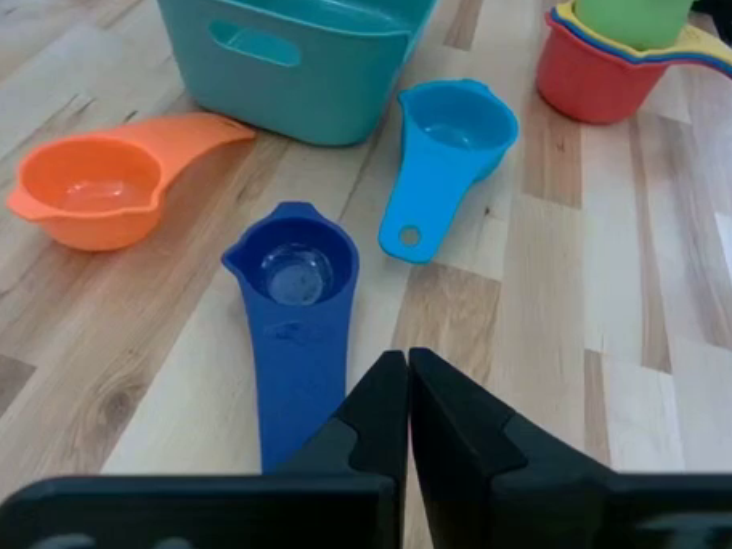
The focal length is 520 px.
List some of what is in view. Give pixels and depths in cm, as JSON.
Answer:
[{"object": "dark blue cup", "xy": [294, 292], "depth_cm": 23.5}, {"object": "table", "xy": [546, 292], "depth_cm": 26.8}]

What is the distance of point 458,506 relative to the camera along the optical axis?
0.071 meters

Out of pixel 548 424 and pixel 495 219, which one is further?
pixel 495 219

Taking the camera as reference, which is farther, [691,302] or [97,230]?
[691,302]

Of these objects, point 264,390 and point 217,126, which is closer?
point 264,390

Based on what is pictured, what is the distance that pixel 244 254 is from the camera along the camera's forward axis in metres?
0.228

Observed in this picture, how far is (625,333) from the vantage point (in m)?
0.259

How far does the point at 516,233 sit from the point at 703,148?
19.7cm

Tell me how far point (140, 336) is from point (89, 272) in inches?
1.73

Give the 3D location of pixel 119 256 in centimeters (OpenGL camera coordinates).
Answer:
(-11.5, 0.9, -24.1)

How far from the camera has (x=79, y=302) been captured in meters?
0.222

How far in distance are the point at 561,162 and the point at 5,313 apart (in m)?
0.318

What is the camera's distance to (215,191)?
0.275 metres

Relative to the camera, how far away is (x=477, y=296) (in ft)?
0.849

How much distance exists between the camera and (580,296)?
0.270m

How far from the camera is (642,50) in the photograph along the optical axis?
331mm

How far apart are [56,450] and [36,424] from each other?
0.014 meters

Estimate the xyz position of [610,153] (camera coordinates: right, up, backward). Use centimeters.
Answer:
(16.6, 8.2, -35.6)
